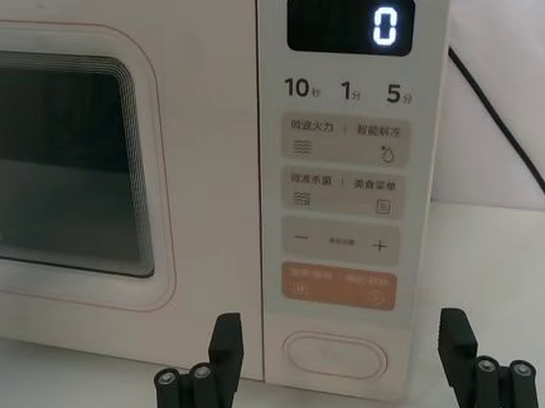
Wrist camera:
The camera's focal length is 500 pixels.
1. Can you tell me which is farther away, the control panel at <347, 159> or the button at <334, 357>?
button
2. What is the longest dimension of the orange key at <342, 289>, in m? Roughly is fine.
0.06
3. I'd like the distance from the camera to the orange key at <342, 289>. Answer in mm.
249
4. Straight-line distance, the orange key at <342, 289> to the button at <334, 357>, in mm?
45
